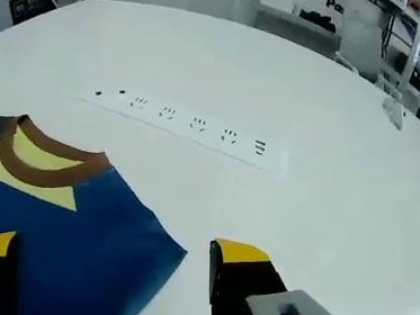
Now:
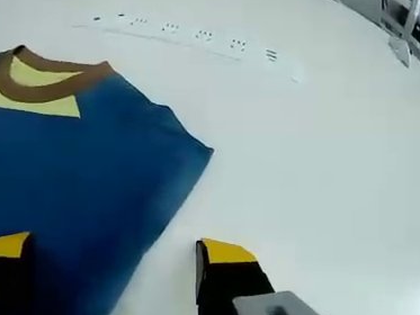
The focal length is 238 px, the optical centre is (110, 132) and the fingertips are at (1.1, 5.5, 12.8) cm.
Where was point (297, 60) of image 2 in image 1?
[285, 150]
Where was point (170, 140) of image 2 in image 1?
[150, 243]
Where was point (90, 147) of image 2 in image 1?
[82, 241]
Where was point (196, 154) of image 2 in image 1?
[171, 257]
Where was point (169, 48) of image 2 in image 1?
[163, 139]
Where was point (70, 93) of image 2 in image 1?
[68, 184]
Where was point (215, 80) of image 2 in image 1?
[201, 179]
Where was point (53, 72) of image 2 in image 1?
[54, 155]
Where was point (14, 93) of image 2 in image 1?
[16, 170]
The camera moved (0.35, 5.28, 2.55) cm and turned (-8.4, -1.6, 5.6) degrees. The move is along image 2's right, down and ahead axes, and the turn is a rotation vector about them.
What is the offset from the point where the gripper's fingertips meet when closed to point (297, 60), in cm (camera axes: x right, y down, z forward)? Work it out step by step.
Same point in image 1: (285, 150)
Lens distortion: too large to triangulate
Estimated depth ≈ 21.0 cm
Right of the camera ≈ 22.5 cm
Down from the camera ≈ -8.7 cm
Offset = (right, down, depth) − fingertips = (22.5, -8.7, 21.0) − (1.1, 5.5, 12.8) = (21.4, -14.2, 8.2) cm
Would the fingertips close on that exact spot? no
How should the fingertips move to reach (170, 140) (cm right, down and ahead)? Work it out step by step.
Same point in image 1: (150, 243)
Lens distortion: too large to triangulate
Estimated depth ≈ 16.0 cm
Right of the camera = (x − centre x) × depth ÷ focal length = (170 − 110) × 16.0 ÷ 238 = 4.0 cm
Down from the camera = (y − centre y) × depth ÷ focal length = (140 − 132) × 16.0 ÷ 238 = 0.5 cm
Offset = (right, down, depth) − fingertips = (4.0, 0.5, 16.0) − (1.1, 5.5, 12.8) = (2.9, -5.0, 3.2) cm
Would the fingertips close on that exact spot? no
